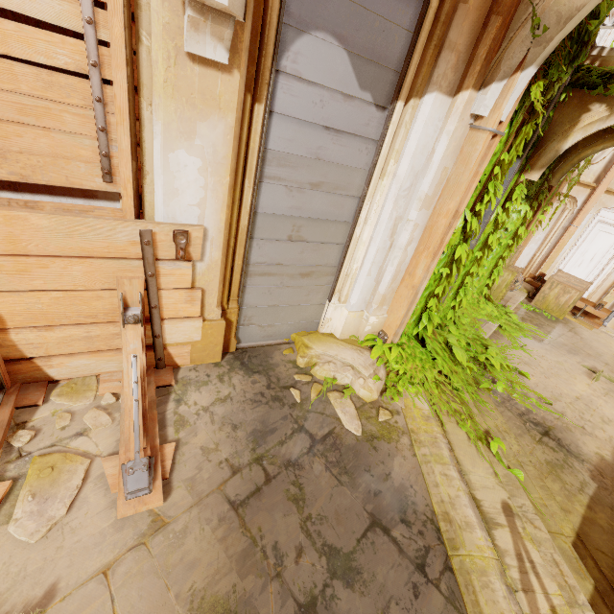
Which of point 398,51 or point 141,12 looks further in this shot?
point 398,51

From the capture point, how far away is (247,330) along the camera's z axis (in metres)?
3.74

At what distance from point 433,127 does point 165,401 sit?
3700 mm

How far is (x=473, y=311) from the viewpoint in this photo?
7207 millimetres

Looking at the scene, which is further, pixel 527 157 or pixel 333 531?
pixel 527 157

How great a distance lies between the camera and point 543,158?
178 inches

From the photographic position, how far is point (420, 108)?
9.46ft

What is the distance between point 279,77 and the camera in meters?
2.39

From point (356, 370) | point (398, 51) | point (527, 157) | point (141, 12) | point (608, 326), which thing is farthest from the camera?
point (608, 326)

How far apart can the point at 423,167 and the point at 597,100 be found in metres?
2.95

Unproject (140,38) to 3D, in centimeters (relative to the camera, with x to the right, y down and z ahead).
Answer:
(-103, -166, 190)

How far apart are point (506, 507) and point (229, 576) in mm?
2477

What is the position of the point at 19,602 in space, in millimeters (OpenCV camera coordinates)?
(-1575, 1622, 1683)

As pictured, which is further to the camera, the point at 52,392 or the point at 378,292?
the point at 378,292

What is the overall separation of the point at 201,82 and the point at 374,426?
336 cm

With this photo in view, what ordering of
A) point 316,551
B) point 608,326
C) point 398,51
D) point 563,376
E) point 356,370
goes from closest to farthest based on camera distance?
point 316,551, point 398,51, point 356,370, point 563,376, point 608,326

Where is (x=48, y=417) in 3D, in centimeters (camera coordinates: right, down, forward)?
(-214, 92, 254)

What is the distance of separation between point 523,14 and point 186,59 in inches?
107

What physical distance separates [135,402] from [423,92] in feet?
12.4

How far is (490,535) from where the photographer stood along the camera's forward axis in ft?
8.43

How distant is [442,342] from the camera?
4.76 m

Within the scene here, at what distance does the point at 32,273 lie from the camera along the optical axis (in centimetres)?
225

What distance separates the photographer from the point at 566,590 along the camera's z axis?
99.9 inches
